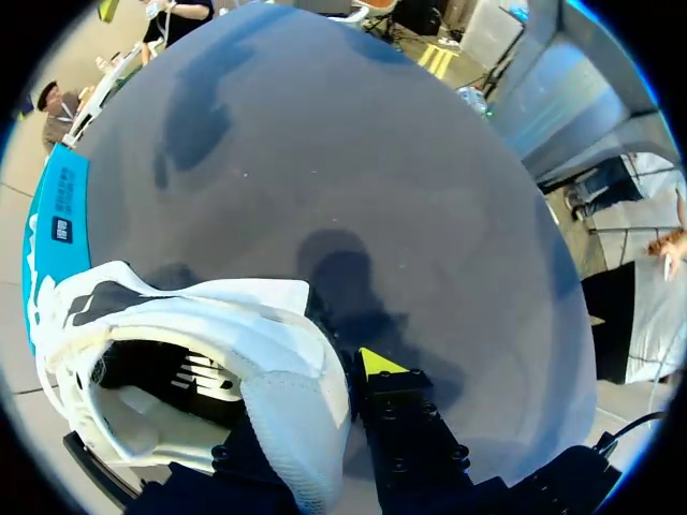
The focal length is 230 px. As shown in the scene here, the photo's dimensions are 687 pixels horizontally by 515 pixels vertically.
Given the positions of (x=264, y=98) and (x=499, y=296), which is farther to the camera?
(x=264, y=98)

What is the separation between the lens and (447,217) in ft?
0.698

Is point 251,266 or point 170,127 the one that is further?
point 170,127

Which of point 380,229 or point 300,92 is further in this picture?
point 300,92

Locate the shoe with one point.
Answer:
(215, 321)

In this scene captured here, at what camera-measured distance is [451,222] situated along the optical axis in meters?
0.212

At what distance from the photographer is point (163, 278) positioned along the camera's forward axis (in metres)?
0.207

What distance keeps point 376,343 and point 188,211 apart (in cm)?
24.9

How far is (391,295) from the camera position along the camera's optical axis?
205 mm

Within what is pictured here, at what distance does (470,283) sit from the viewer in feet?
0.674

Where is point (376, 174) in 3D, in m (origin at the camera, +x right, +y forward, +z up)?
(0.036, 0.218, 0.090)

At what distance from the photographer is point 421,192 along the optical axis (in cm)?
21.5

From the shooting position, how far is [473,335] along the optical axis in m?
0.200

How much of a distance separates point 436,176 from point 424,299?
0.431 ft

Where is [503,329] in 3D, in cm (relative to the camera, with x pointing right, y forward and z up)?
(18.3, 20.0, -7.6)

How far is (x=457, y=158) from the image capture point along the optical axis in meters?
0.220

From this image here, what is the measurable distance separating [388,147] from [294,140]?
0.103 metres

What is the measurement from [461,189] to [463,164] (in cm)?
3.5
